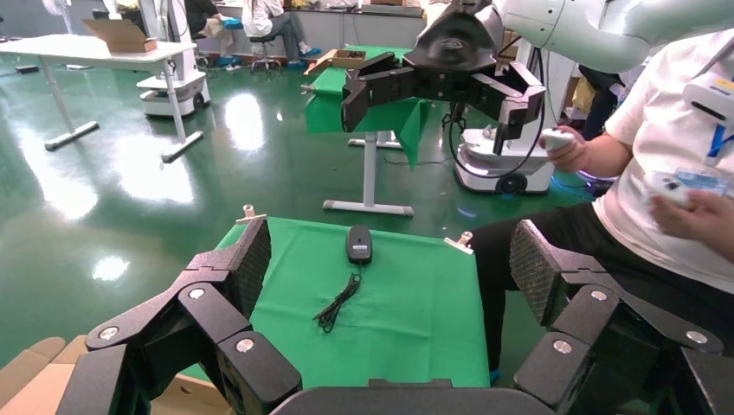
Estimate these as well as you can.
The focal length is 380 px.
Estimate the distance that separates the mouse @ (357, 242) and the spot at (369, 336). 0.24 metres
